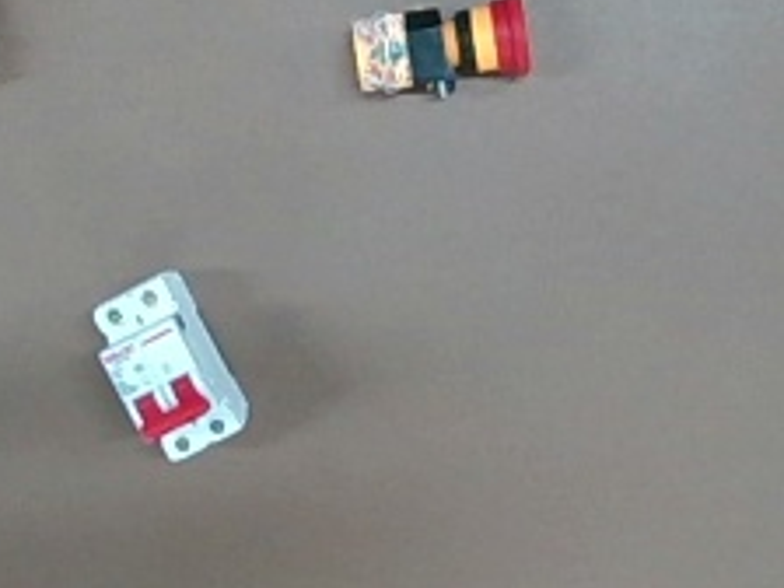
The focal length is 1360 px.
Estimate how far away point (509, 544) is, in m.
0.647
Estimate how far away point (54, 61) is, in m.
0.627
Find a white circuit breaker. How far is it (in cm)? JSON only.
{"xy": [166, 365], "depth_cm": 57.6}
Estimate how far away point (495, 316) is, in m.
0.636
